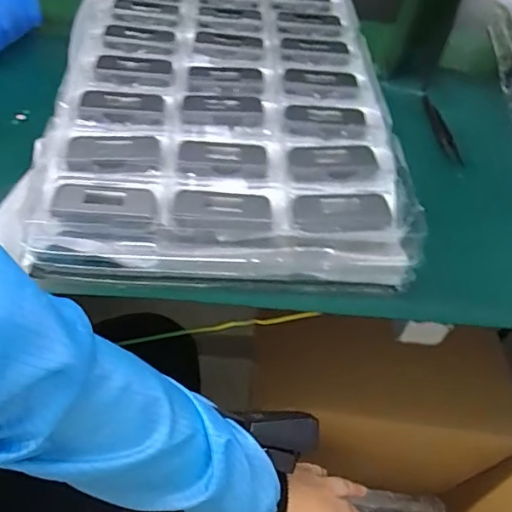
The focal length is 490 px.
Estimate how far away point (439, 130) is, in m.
0.52
